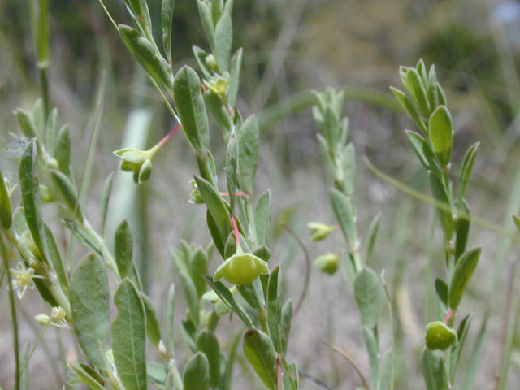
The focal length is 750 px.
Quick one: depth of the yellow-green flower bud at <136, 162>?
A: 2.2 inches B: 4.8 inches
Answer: B
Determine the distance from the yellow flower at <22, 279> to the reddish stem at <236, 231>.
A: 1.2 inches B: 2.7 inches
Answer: A
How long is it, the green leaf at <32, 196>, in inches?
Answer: 0.6 inches.
